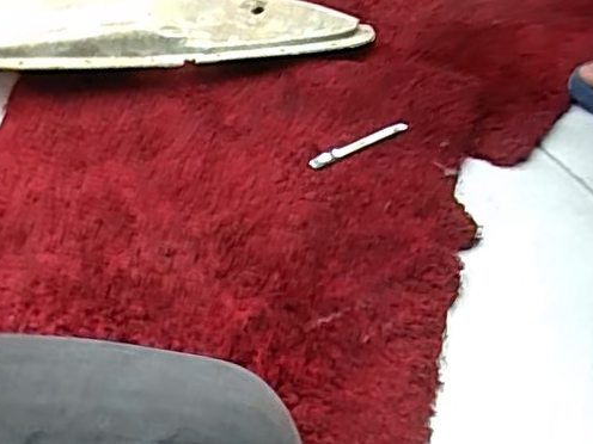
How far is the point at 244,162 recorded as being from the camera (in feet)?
2.692

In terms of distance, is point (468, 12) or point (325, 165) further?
point (468, 12)

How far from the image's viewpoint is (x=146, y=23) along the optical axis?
3.076 ft

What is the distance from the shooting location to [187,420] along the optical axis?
0.385 meters

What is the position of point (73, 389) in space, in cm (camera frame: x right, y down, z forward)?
(-11.5, 8.6, 38.3)

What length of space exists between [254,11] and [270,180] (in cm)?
39.7

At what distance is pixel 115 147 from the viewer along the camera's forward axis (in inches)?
32.73

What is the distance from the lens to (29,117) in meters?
0.911

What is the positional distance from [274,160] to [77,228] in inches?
8.70

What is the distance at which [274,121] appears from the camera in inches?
34.60

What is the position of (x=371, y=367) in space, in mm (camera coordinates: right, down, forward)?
(60, 116, 595)

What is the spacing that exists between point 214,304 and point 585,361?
1.031 feet

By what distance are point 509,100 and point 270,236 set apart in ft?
1.160

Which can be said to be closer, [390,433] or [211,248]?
[390,433]

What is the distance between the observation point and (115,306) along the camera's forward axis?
657mm

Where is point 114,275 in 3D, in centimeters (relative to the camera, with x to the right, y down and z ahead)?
(-16.8, 4.9, 68.7)

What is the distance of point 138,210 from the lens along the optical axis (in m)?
0.759

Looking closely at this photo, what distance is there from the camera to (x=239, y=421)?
399 millimetres

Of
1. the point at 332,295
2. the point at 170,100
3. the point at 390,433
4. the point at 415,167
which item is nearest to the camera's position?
the point at 390,433

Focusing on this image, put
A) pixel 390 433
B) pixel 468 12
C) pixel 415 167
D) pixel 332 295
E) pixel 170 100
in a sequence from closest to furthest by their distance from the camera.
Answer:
pixel 390 433 → pixel 332 295 → pixel 415 167 → pixel 170 100 → pixel 468 12

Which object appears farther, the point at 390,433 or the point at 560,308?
the point at 560,308

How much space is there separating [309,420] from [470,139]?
411 mm

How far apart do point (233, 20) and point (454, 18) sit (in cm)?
31.6
